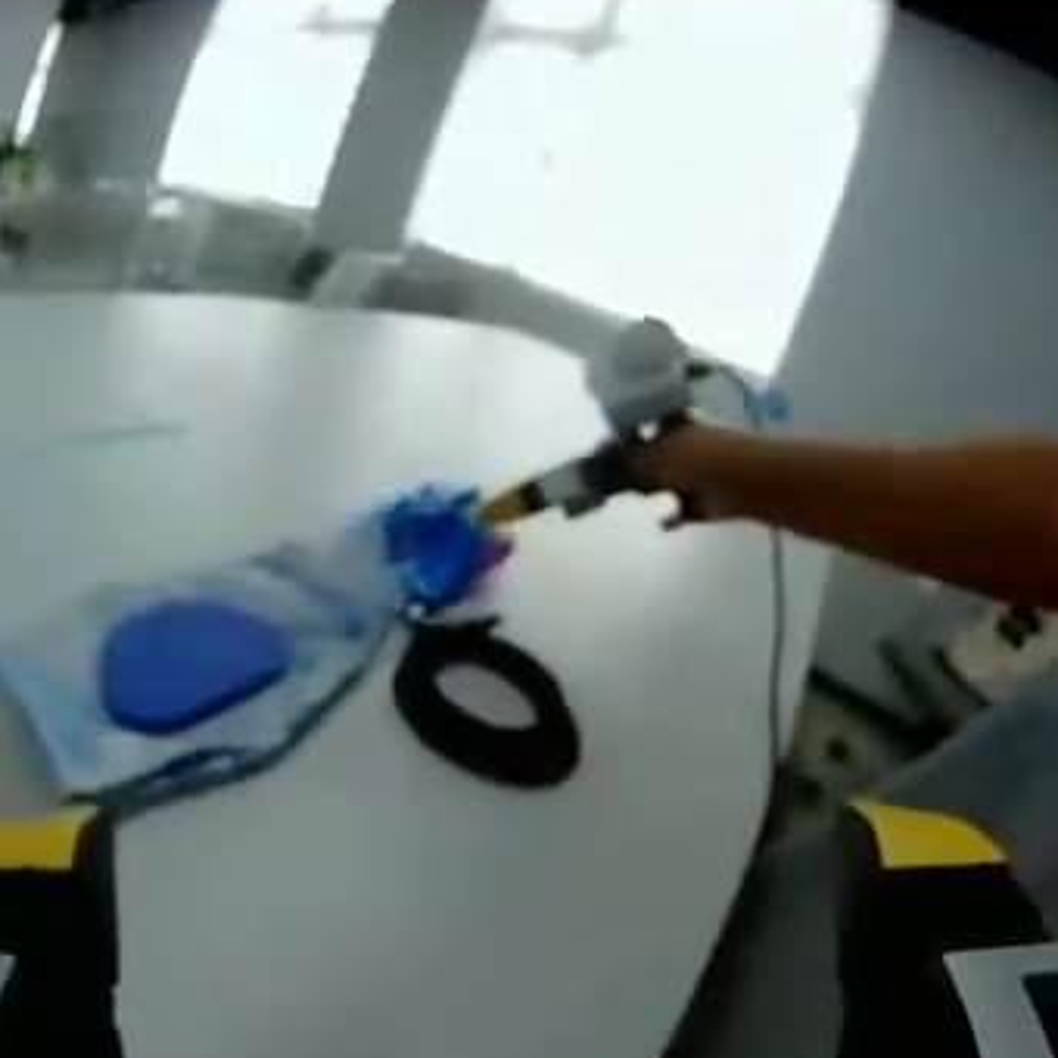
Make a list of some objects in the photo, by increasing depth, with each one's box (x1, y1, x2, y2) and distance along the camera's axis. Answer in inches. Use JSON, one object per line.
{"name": "blue oval object", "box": [96, 601, 293, 734], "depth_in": 11.4}
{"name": "black tape roll", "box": [392, 619, 582, 787], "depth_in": 13.3}
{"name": "blue oval object", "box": [380, 485, 501, 610], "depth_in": 18.1}
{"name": "white chair", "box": [308, 252, 405, 305], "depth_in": 59.6}

